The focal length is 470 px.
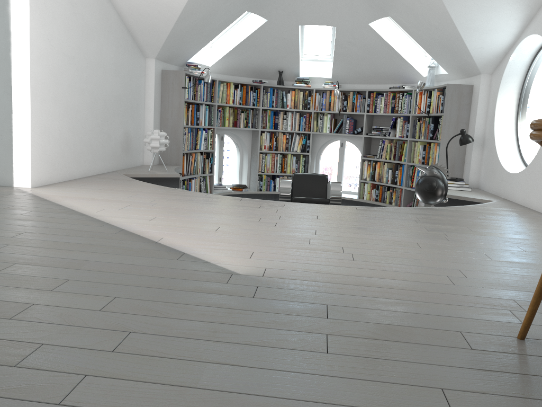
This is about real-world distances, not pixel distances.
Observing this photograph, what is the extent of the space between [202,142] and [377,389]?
6.52 metres

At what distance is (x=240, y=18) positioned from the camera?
7.28 m

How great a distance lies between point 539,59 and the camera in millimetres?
16741

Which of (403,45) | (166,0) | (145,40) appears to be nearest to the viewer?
(166,0)

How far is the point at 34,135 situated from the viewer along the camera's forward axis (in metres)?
4.10

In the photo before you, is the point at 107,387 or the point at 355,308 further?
the point at 355,308

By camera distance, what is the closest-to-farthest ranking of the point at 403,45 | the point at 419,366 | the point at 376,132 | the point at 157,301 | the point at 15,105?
1. the point at 419,366
2. the point at 157,301
3. the point at 15,105
4. the point at 403,45
5. the point at 376,132

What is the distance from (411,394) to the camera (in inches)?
48.0

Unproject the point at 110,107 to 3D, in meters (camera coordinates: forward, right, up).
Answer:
(5.52, -1.88, 0.96)

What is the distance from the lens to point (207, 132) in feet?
24.8

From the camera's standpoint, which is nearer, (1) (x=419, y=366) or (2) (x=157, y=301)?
(1) (x=419, y=366)

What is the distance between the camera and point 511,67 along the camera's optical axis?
556 cm

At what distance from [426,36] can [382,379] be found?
5762 mm

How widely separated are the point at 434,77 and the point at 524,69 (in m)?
1.73

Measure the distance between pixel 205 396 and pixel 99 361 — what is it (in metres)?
0.34

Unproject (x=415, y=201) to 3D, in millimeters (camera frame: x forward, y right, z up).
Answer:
(7230, 2223, -180)

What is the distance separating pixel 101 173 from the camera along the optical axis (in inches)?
213

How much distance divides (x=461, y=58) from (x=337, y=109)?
2.58 metres

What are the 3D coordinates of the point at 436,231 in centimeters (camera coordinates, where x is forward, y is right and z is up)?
(327, 115, -30)

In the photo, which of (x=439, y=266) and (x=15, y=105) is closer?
(x=439, y=266)

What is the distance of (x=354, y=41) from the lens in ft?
24.3

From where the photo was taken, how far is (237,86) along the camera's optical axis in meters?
8.01

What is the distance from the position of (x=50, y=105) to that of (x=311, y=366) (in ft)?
12.7
